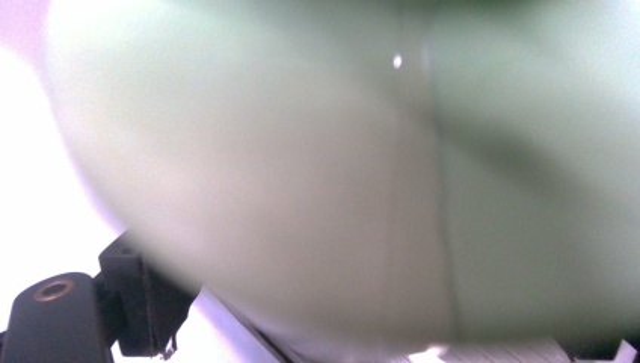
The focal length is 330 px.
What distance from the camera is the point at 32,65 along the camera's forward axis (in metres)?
0.298

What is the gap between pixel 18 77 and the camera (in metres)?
0.291

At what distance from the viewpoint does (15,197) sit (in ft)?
0.760

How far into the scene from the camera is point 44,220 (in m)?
0.223

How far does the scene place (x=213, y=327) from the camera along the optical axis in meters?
0.189

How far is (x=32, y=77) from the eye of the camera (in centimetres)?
29.1

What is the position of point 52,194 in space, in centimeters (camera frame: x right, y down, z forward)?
(-19.1, 1.0, 23.3)

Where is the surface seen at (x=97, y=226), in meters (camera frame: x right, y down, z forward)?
(-0.150, 0.031, 0.221)

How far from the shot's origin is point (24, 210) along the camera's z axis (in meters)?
0.226

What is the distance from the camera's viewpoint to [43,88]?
11.20 inches

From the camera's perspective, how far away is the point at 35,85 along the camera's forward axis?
286 millimetres
